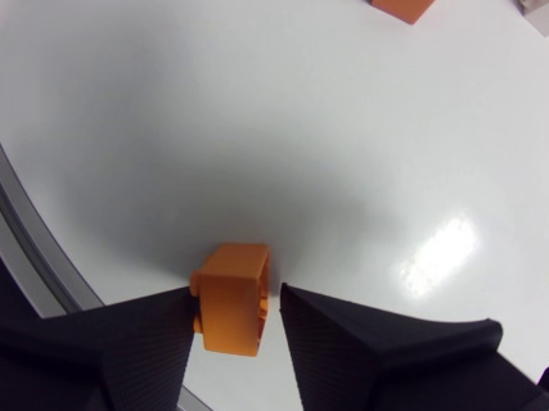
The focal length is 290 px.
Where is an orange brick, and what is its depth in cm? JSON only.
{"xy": [229, 293], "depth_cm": 9.5}
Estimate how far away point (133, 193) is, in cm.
12.3
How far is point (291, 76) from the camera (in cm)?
10.0
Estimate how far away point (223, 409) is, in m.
0.14
